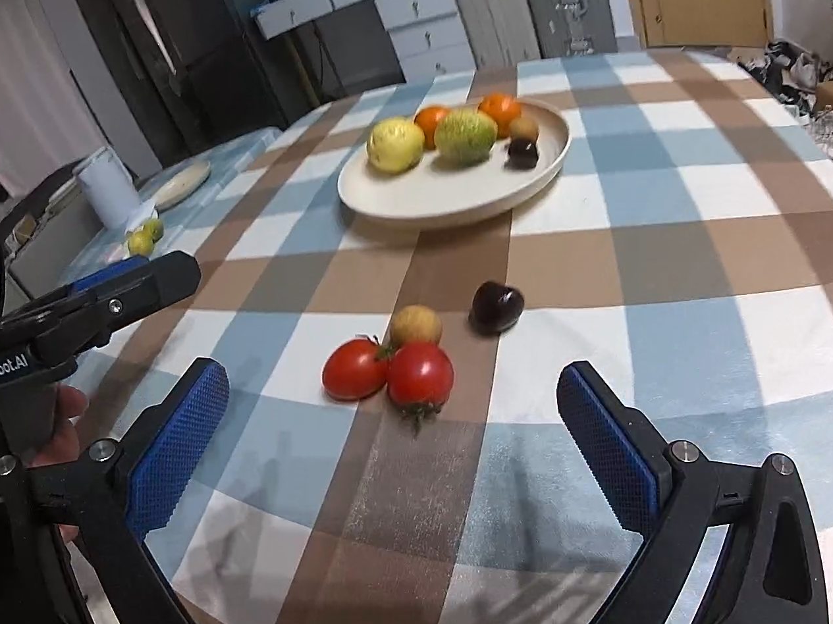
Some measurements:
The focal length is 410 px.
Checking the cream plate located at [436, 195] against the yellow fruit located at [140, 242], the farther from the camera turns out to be the yellow fruit.
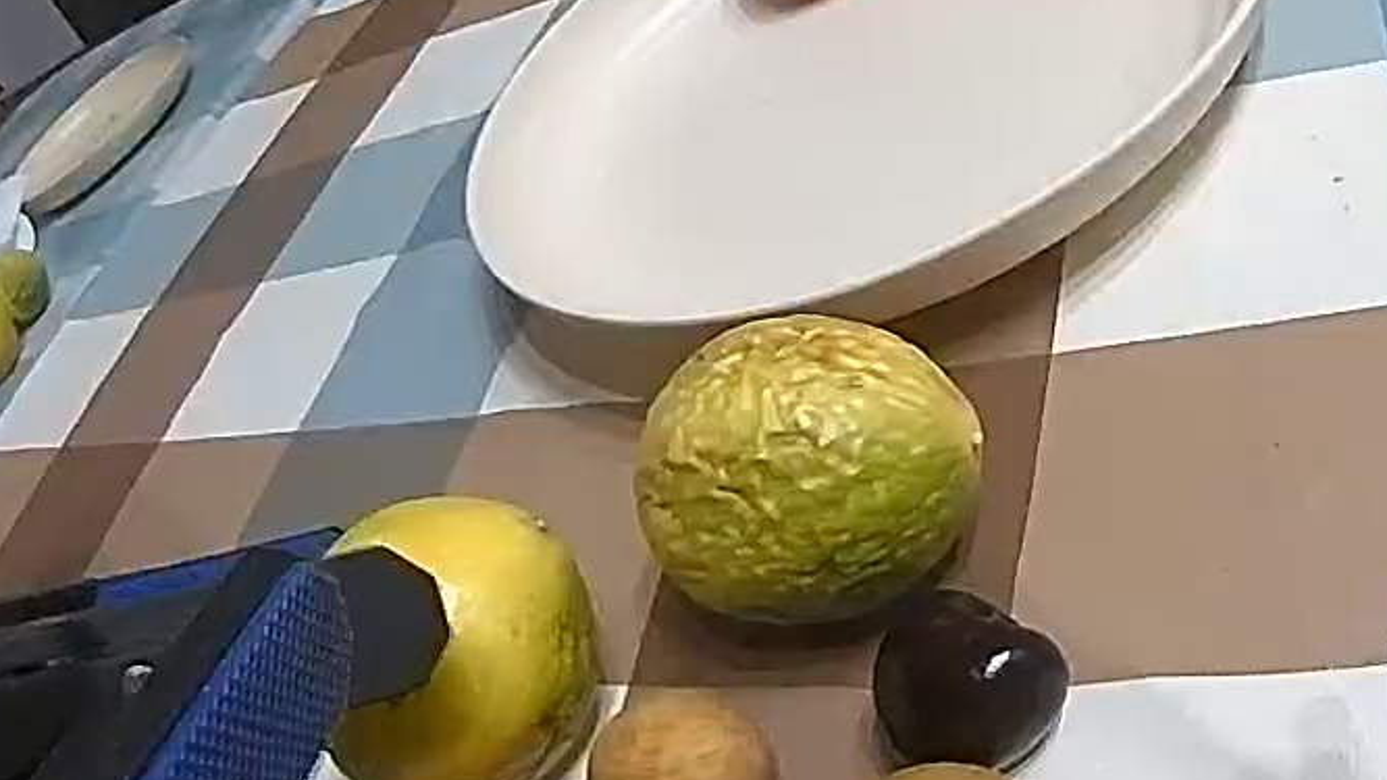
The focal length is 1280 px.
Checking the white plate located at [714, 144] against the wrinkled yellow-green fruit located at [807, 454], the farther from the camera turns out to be the white plate.
